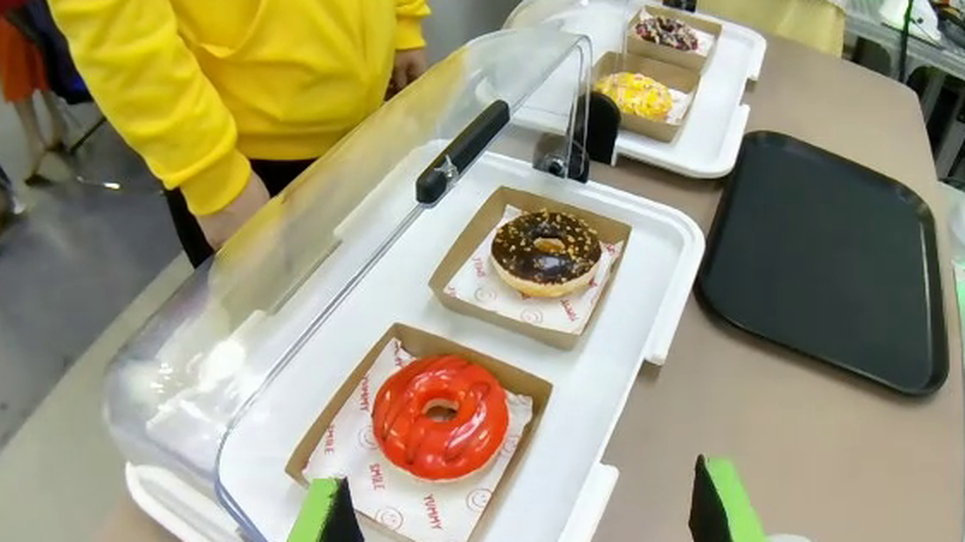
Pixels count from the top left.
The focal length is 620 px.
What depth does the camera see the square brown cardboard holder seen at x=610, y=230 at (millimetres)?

552 mm.

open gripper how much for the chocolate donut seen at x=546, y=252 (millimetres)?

91 mm.

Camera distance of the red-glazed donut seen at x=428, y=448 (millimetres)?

389 mm.

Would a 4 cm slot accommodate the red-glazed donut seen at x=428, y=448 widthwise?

No.

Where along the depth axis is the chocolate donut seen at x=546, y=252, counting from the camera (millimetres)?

510 mm.

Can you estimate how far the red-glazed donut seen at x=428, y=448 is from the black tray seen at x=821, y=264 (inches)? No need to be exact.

17 in.

